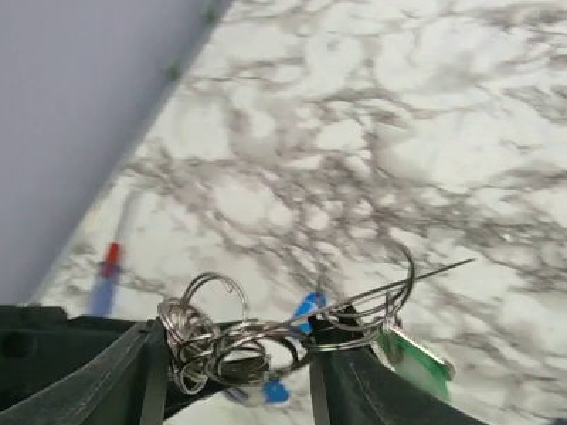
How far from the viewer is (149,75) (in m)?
0.78

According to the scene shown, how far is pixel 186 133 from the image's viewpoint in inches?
27.05

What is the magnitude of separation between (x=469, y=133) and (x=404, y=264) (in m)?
0.14

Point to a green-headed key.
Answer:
[418,357]

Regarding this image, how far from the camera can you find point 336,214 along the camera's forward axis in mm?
540

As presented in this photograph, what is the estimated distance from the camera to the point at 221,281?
1.806 ft

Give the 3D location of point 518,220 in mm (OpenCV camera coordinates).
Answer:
(193, 7, 464)

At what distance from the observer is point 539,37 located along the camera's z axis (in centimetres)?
54.4

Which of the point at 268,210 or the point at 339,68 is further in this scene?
the point at 339,68

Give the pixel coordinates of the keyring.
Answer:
(374,299)

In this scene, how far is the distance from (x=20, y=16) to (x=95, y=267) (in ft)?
0.95

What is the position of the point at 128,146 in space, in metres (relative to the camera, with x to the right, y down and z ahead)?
(-0.212, -0.089, 0.761)

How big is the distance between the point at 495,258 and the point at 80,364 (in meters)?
0.38

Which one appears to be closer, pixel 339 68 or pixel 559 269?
pixel 559 269

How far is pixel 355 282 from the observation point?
496 millimetres

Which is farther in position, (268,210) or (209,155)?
(209,155)

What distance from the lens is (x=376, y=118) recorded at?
0.58 meters

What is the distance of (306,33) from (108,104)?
0.27 metres

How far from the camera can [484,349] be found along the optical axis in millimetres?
424

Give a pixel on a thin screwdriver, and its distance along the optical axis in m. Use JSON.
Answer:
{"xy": [108, 269], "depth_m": 0.612}
